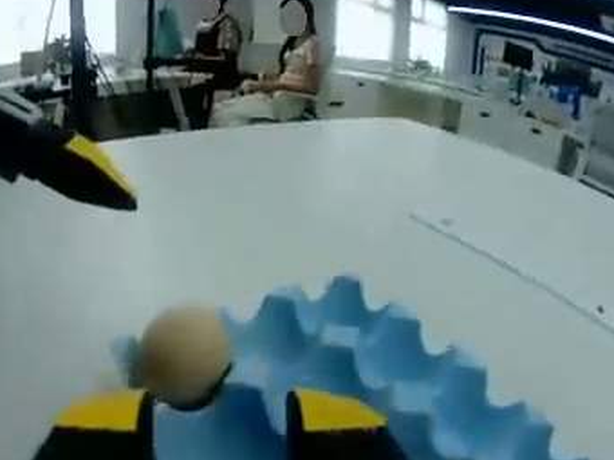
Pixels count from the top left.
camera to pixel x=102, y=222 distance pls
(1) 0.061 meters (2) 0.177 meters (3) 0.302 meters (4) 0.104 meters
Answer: 3
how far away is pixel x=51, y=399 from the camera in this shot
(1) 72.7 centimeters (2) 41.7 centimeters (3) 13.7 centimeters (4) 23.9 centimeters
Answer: 3
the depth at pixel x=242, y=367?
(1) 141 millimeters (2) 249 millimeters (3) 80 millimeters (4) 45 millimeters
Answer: 1
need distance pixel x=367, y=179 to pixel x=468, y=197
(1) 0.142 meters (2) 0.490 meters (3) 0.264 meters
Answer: 1
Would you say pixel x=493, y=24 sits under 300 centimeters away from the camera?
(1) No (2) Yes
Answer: 1
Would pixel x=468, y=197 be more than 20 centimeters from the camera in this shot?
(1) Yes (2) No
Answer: 1
